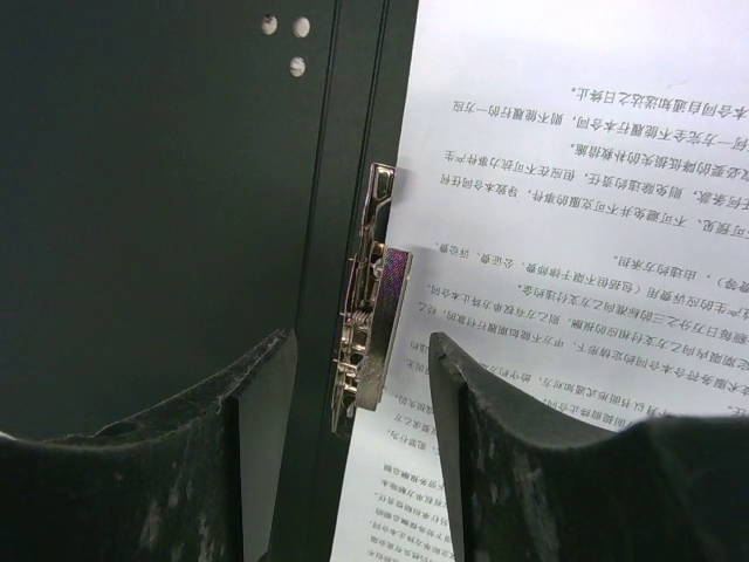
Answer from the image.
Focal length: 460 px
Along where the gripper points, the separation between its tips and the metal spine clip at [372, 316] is 0.023 metres.
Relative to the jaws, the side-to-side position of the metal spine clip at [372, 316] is 0.004 metres to the right.
